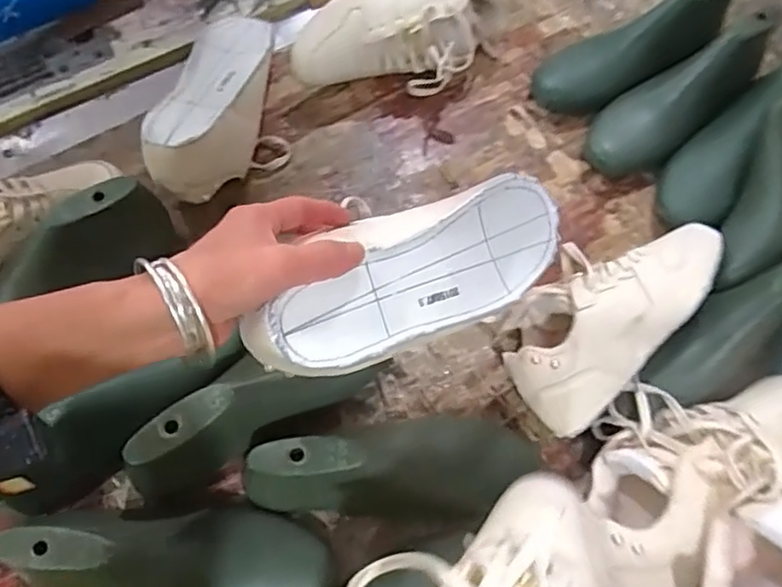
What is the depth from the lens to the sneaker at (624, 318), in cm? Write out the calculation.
Opposite edges: (714, 228), (538, 419)
Actual size across the view ≈ 23.9 cm
Size in the image = √((714 - 538)² + (419 - 228)²) = 260 px
Focal length ≈ 650 px
Distance from the camera = focal length · actual size / size in the image = 650 · 23.9 / 260 = 59.7 cm
